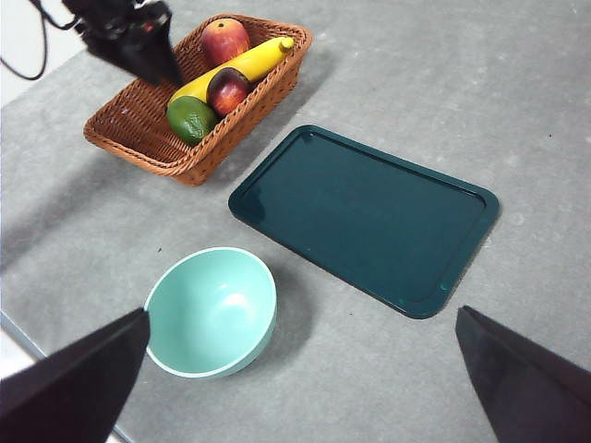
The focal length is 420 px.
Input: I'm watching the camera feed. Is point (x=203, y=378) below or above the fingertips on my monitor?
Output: In the image, point (x=203, y=378) is below the fingertips.
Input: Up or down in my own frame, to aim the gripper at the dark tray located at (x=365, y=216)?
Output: You'd move down.
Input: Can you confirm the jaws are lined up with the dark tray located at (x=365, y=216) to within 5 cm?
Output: no
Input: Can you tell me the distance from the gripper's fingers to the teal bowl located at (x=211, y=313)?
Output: The fingertips are 30.4 cm from the teal bowl.
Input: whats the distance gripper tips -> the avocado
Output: Something like 44.2 cm.
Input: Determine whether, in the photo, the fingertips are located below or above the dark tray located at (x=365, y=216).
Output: In the photo, the fingertips are below the dark tray located at (x=365, y=216).
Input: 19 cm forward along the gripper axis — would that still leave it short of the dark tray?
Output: yes
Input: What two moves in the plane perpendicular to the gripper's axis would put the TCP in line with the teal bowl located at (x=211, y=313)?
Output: Move the gripper 9.0 cm to the left and 16.0 cm down.
